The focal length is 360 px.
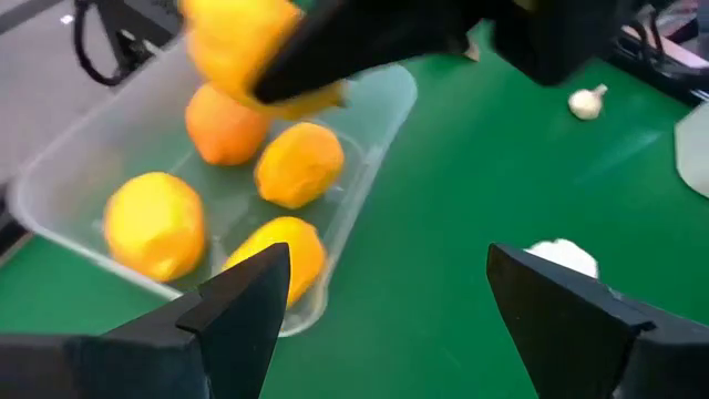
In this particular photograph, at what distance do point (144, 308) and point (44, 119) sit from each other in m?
1.214

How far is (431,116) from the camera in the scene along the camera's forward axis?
0.361 metres

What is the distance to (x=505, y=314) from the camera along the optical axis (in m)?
0.098

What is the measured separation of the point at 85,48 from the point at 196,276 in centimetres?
116.3

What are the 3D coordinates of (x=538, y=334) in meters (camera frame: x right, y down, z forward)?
(0.042, 0.030, 0.083)

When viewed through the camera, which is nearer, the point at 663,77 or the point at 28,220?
the point at 28,220

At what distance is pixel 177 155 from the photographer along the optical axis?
0.260 m

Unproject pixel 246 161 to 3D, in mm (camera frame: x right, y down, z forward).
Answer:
(-85, -32, 276)

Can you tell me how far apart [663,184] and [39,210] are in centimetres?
55.8

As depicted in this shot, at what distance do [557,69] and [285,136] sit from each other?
16.9 centimetres

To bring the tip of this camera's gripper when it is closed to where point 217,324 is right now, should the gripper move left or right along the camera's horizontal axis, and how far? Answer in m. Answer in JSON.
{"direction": "left", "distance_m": 0.035}

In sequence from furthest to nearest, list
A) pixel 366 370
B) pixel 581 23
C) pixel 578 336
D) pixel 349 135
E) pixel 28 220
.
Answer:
pixel 349 135 → pixel 366 370 → pixel 28 220 → pixel 581 23 → pixel 578 336

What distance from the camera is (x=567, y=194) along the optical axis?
0.361 meters

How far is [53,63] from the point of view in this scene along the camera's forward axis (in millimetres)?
1161

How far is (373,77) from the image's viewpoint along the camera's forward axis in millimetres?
259

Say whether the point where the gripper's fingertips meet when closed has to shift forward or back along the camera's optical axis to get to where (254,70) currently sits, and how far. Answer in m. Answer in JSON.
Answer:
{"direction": "forward", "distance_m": 0.022}

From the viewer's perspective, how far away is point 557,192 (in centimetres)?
35.8

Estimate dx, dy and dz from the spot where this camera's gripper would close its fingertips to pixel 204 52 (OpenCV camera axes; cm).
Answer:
(-6.7, -7.5, 2.3)

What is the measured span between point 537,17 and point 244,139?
188 mm

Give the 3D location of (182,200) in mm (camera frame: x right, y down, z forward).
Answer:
(-97, -2, 198)

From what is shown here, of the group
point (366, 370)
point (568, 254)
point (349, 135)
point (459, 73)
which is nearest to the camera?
point (366, 370)

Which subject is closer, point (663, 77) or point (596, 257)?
point (596, 257)

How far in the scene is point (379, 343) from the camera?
0.239 m

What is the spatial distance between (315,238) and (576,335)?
16.3cm

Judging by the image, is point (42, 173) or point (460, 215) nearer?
point (42, 173)

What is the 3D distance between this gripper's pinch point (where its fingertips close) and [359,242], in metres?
0.163

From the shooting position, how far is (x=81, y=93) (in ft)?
3.709
